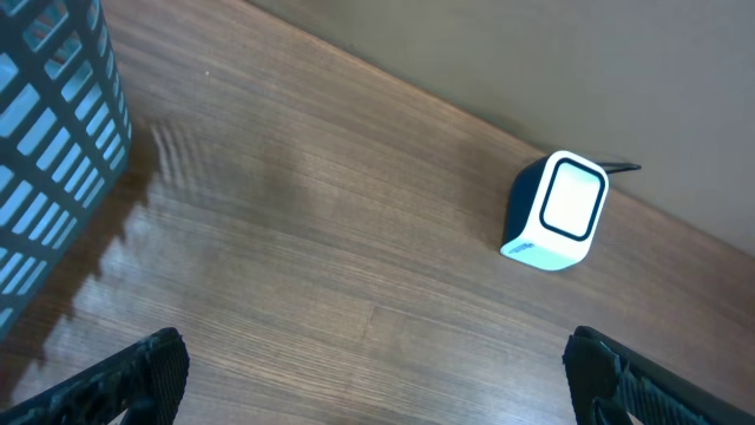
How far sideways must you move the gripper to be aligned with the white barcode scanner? right 202 millimeters
